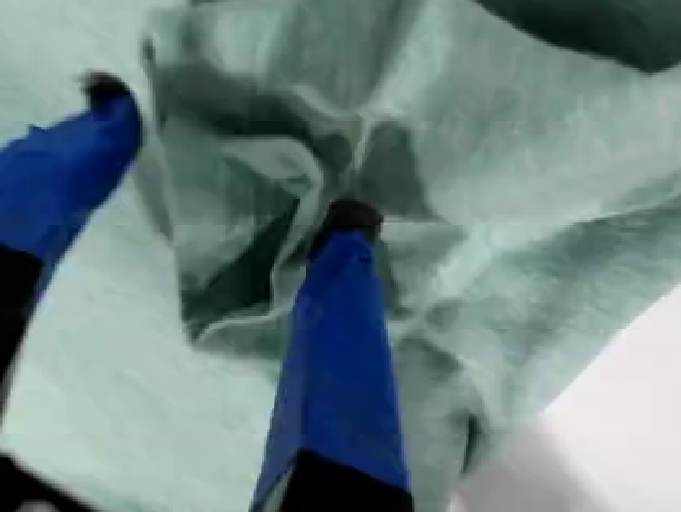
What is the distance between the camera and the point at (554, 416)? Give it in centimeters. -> Maybe 19 centimeters.
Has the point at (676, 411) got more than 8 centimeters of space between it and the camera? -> Yes
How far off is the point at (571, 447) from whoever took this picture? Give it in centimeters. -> 20 centimeters or so.
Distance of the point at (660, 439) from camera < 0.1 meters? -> No
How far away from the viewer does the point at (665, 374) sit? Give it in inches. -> About 7 inches.
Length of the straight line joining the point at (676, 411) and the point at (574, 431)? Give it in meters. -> Roughly 0.02 meters in a straight line.
